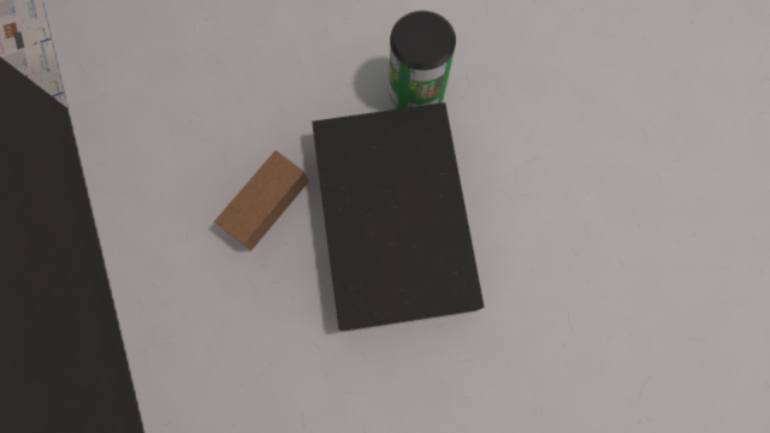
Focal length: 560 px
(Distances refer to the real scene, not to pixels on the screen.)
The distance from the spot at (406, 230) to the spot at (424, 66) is 6 inches.
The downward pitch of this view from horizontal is 77 degrees.
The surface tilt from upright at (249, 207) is 90 degrees.
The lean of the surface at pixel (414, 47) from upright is 90 degrees.
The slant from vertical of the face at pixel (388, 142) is 90 degrees.
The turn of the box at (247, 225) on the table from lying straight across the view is 52 degrees.
